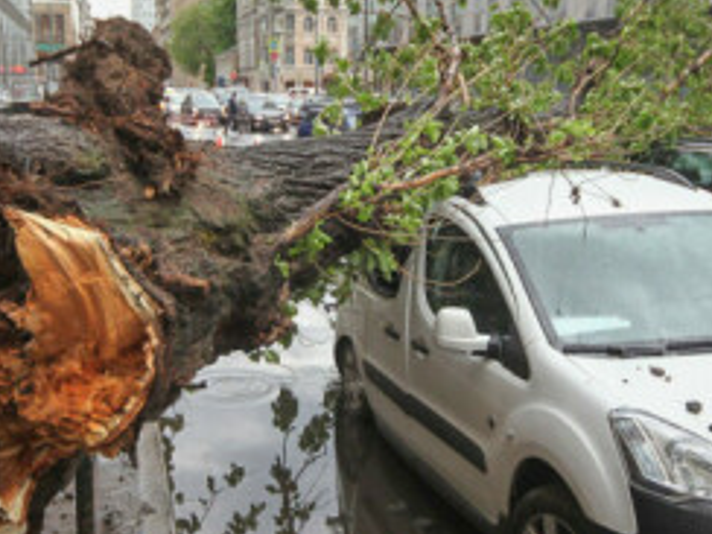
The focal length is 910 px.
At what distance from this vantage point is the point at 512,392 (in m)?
3.98

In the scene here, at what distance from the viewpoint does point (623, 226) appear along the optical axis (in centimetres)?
460

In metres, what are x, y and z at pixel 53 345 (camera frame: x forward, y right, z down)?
(2.23, -0.74, 0.19)

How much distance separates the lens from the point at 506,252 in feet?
14.4

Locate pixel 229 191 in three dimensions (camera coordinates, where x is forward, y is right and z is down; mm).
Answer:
(3513, -491, -292)

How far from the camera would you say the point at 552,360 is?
3817 millimetres

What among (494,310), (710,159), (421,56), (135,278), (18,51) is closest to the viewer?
(135,278)

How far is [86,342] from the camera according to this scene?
2.26m

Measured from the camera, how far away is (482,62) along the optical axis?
5.33 meters

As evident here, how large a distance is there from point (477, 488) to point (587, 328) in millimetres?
931

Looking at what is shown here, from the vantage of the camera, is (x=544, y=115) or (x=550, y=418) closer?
(x=550, y=418)

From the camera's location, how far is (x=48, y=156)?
274 cm

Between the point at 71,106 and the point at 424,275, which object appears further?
the point at 424,275

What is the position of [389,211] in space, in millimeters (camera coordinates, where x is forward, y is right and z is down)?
(4343, 158, -263)

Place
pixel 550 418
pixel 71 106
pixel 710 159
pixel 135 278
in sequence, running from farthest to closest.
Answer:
1. pixel 710 159
2. pixel 550 418
3. pixel 71 106
4. pixel 135 278

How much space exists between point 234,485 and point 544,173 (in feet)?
8.47

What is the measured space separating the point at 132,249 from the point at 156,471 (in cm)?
293

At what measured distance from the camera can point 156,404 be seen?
244cm

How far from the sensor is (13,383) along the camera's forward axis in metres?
2.27

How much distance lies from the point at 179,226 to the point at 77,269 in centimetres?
81

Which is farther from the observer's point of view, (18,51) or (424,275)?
(18,51)

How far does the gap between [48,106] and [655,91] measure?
4.69 m

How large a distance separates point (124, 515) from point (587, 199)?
9.63 ft
